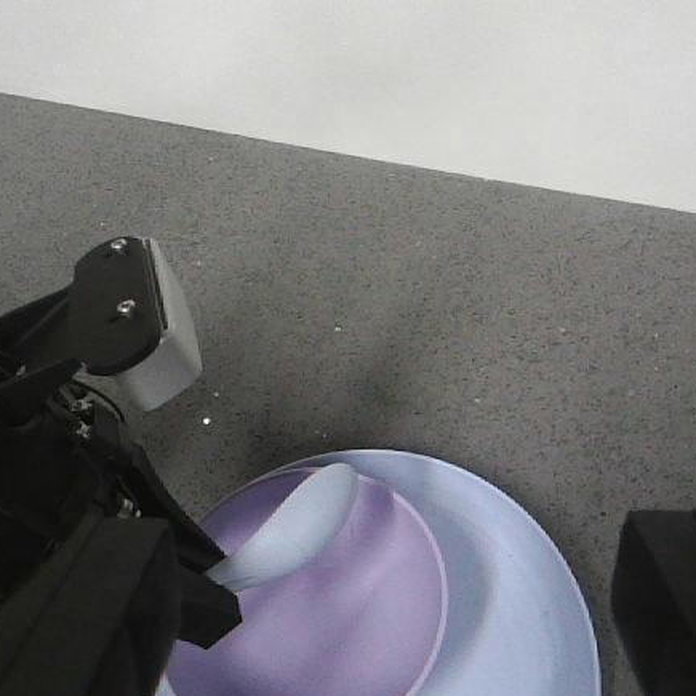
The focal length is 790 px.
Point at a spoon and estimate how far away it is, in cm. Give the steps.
Location: (304, 524)
Edge pixels: (272, 514), (313, 557)
Size in the image = √((313 − 272)² + (557 − 514)²) = 59 px
Actual size ≈ 2.6 cm
Distance from the camera = focal length × actual size ÷ size in the image = 790 × 2.6 ÷ 59 = 34.8 cm
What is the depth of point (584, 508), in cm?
44.6
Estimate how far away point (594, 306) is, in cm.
54.1
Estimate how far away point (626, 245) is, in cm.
57.7
